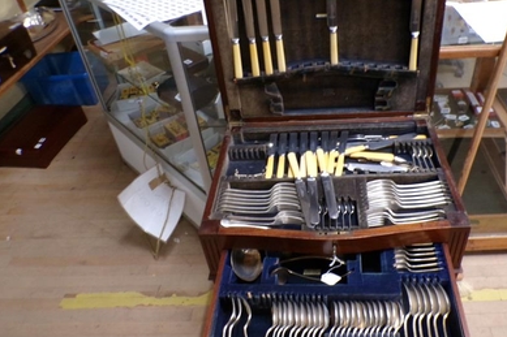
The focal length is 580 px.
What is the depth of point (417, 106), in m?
1.329
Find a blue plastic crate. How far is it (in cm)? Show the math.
Pixel: (60, 81)
Edge pixels: (24, 76), (91, 86)
Size in the image = √((91 - 24)² + (86 - 76)²) = 68 px
True size ≈ 31.4 cm
Distance = focal length × true size / size in the image = 580 × 31.4 / 68 = 267.8 cm
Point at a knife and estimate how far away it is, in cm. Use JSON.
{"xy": [233, 30], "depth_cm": 121.9}
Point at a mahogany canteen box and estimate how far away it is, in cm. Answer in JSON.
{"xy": [331, 190], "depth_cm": 117.1}
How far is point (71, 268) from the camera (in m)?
1.914
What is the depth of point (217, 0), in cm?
117.2
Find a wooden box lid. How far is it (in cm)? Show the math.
Pixel: (327, 27)
Edge pixels: (213, 35), (442, 17)
Size in the image = √((442 - 213)² + (35 - 17)²) = 230 px
True size ≈ 49.1 cm
Distance = focal length × true size / size in the image = 580 × 49.1 / 230 = 123.8 cm
